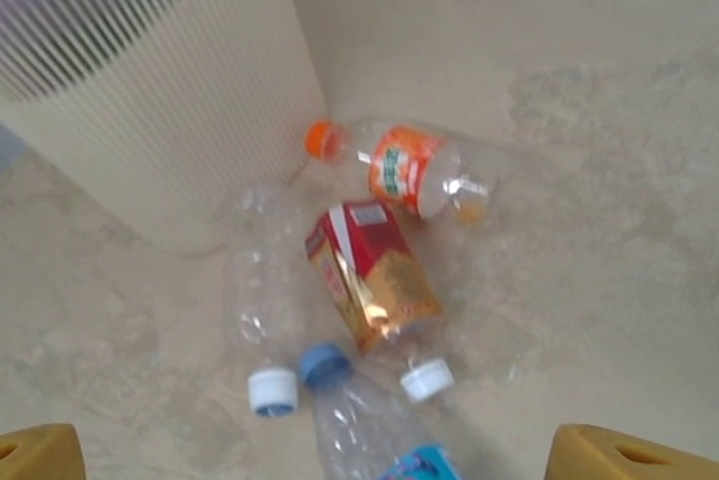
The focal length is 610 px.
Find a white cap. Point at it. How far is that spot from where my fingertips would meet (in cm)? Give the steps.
Where the fingertips would meet: pixel (314, 453), depth ~ 9.4 cm
White cap: pixel (432, 376), depth ~ 36.2 cm
Forward = object depth - fingertip depth = 36.2 - 9.4 = 26.8 cm
Right of the fingertips ~ 7.2 cm
Down from the fingertips ~ 5.1 cm
Straight-line distance = sqrt(forward**2 + right**2 + down**2) = sqrt(26.8**2 + 7.2**2 + 5.1**2) = 28.2 cm
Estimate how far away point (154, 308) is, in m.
0.493
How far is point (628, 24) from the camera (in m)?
0.497
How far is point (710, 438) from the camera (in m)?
0.323
